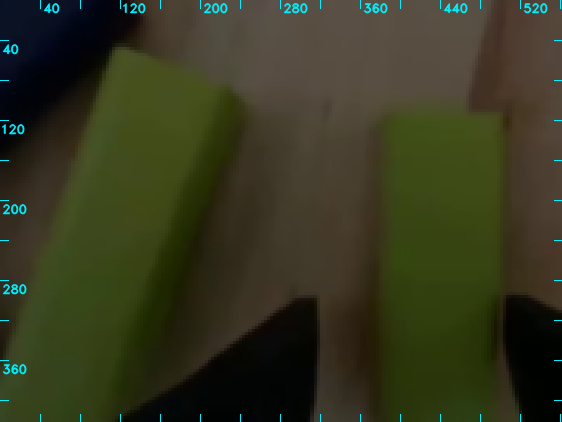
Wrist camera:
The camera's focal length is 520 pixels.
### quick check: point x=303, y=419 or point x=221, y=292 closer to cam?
point x=303, y=419

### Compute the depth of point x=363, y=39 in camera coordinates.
113 millimetres

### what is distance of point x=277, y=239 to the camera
116 millimetres

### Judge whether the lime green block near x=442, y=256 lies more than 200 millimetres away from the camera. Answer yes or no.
no

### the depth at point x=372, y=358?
116 millimetres

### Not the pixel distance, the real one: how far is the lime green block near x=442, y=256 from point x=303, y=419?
39 millimetres

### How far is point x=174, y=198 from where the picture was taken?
105 millimetres

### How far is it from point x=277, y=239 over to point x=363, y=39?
47 millimetres

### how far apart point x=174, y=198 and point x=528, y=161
77 millimetres

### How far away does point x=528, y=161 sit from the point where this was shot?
111 millimetres

